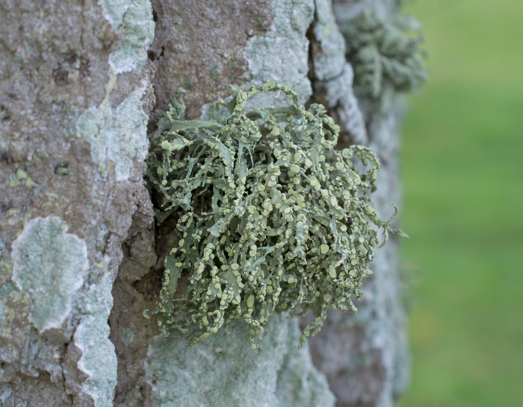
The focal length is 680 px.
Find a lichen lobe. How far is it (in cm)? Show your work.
Pixel: (48, 269)
Opposite edges: (47, 217), (50, 327)
Apparent size = √((50 - 47)² + (327 - 217)²) = 110 px
True size ≈ 2.4 cm
Distance from the camera = focal length · true size / apparent size = 680 · 2.4 / 110 = 14.8 cm
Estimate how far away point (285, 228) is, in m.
0.16
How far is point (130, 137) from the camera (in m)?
0.15
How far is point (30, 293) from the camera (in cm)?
15.0
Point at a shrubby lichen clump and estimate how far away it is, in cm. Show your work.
Pixel: (259, 214)
Opposite edges: (257, 89), (257, 346)
Apparent size = 346 - 89 = 257 px
True size ≈ 6.2 cm
Distance from the camera = focal length · true size / apparent size = 680 · 6.2 / 257 = 16.4 cm
